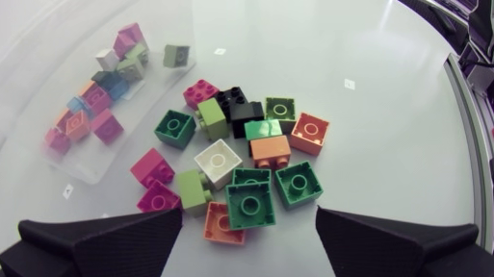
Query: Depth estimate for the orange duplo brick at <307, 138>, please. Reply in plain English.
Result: The orange duplo brick at <307, 138> sits 19.5 cm from the camera.
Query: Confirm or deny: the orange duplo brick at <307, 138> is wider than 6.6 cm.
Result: no
